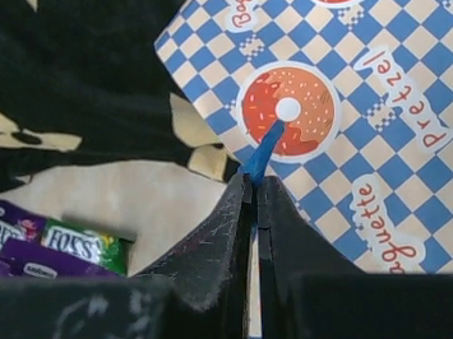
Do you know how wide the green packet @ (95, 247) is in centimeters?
Approx. 3.2 cm
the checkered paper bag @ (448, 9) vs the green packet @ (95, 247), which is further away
The green packet
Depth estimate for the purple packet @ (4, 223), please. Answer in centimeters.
Approx. 62.9 cm
